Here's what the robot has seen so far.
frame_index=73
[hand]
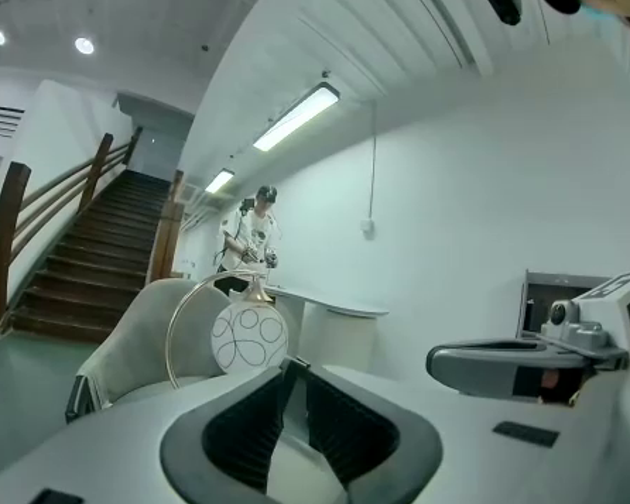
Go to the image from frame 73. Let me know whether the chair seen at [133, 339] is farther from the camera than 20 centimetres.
Yes
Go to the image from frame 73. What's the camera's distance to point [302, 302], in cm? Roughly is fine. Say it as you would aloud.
One hundred sixty-five centimetres
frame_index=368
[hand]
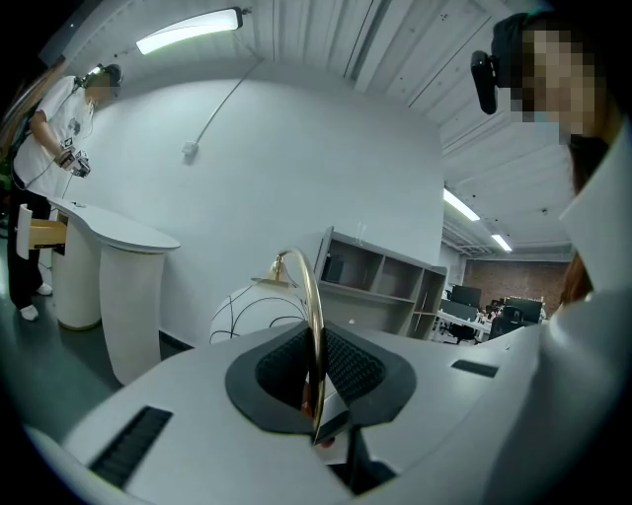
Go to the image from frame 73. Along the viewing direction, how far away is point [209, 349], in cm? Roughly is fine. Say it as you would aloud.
Fifty-two centimetres
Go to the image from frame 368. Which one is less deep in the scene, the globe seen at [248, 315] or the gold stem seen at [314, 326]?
The gold stem
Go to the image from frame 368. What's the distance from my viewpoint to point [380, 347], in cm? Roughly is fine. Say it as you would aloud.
Seven centimetres
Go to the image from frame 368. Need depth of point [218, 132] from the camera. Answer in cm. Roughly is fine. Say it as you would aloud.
Seventy-five centimetres
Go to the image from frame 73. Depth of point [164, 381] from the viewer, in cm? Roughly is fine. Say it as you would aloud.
Forty-one centimetres
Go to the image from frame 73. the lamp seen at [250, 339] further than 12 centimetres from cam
Yes
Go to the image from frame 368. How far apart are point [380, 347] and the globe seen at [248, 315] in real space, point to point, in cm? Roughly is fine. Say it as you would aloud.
Twelve centimetres
